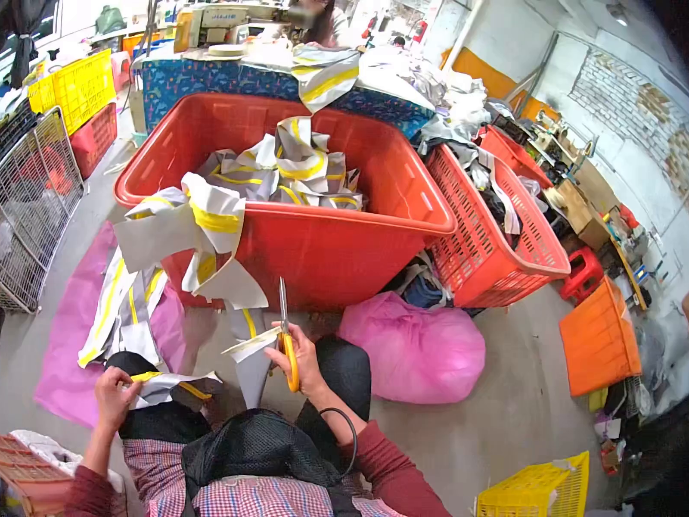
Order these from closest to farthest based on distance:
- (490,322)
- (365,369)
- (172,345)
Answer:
(365,369)
(172,345)
(490,322)

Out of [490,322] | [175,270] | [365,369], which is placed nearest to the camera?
[365,369]

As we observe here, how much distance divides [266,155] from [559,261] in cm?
118.3

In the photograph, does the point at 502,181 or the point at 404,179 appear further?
the point at 502,181

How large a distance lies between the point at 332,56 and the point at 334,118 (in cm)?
25.2

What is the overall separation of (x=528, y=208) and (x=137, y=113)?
165.3 centimetres

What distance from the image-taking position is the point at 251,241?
1.934 ft

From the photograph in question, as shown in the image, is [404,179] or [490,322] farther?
[490,322]

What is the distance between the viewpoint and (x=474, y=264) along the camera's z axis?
2.496 feet

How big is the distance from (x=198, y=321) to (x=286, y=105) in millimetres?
865

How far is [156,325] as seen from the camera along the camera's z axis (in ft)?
2.351

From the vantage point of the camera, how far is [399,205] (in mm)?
894

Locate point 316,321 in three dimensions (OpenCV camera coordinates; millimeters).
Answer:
(-101, 233, 964)

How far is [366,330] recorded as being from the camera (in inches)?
35.78

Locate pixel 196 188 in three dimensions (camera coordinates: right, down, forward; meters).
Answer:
(-0.263, -0.128, 0.410)

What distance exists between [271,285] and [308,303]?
0.182 meters

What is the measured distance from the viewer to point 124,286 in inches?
28.45

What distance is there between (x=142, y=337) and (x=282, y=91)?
997mm

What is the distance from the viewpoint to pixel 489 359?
121.7 cm

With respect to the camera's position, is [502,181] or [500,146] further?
[500,146]

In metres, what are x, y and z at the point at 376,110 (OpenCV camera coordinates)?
(0.133, -0.558, 0.889)

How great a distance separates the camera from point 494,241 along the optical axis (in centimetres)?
67.5

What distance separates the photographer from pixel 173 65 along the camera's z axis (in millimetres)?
577
